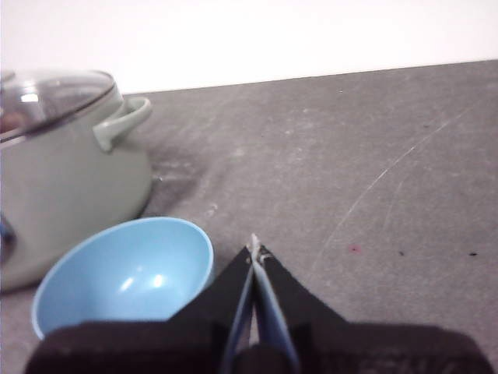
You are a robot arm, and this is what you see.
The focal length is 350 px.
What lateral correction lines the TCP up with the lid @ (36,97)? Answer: Roughly 0.244 metres left.
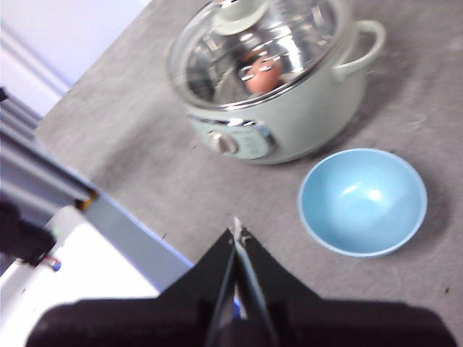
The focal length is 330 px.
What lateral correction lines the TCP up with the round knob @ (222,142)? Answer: Roughly 0.017 metres left.
